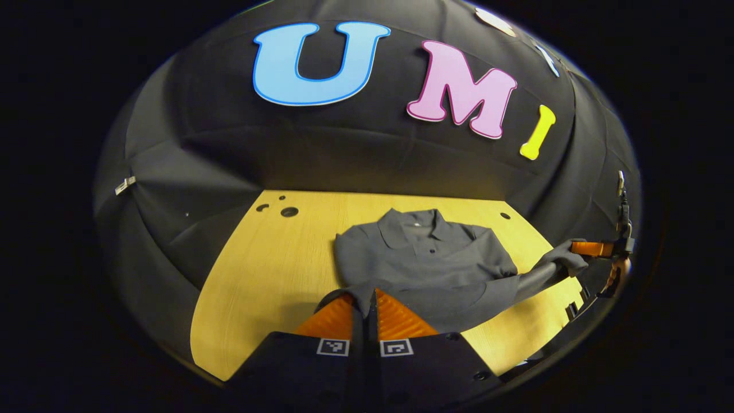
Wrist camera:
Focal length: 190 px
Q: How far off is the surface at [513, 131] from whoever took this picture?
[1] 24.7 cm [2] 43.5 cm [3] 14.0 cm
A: 2
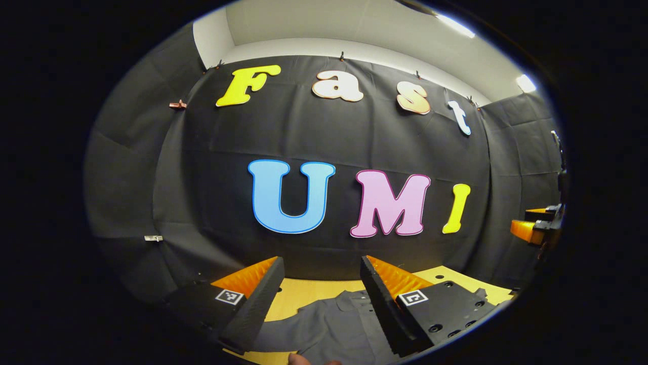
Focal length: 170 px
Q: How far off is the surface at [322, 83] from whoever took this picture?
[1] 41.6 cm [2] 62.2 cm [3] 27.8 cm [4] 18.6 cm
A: 2
